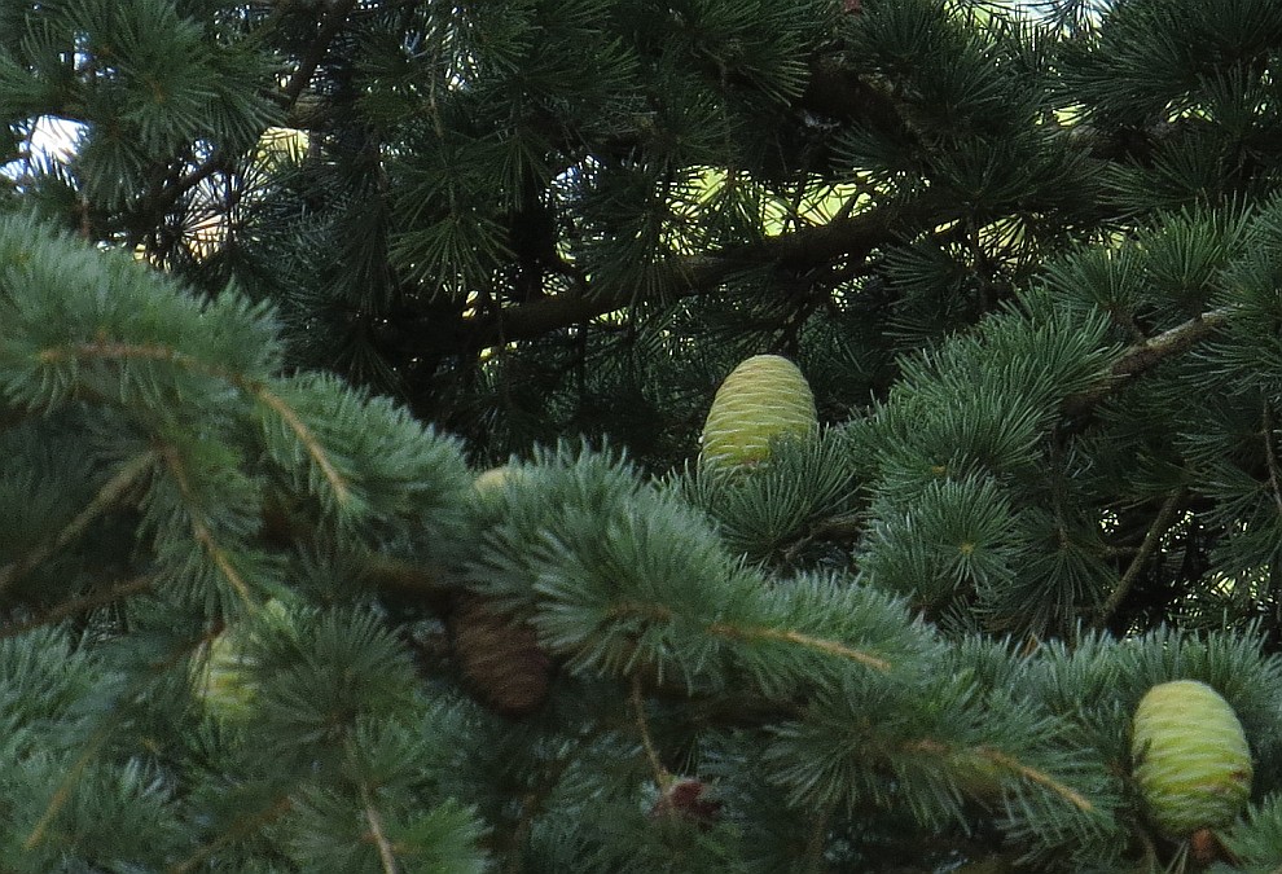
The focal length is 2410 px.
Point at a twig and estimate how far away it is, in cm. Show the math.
Location: (802, 642)
Edges: (708, 626), (890, 663)
Size in pixels = sqrt((890 - 708)^2 + (663 - 626)^2) = 186 px
Real size ≈ 8.5 cm
Depth = focal length * real size / size in pixels = 2410 * 8.5 / 186 = 110.1 cm
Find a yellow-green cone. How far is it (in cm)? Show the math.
Location: (1189, 758)
Edges: (1175, 680), (1203, 828)
Size in pixels = sqrt((1203 - 1175)^2 + (828 - 680)^2) = 151 px
Real size ≈ 7.6 cm
Depth = focal length * real size / size in pixels = 2410 * 7.6 / 151 = 121.3 cm
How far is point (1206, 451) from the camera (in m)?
1.762
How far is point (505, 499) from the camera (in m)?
1.132
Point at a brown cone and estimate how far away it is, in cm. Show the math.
Location: (500, 657)
Edges: (459, 597), (536, 707)
Size in pixels = sqrt((536 - 459)^2 + (707 - 597)^2) = 134 px
Real size ≈ 6.2 cm
Depth = focal length * real size / size in pixels = 2410 * 6.2 / 134 = 111.5 cm
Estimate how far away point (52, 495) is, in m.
1.052
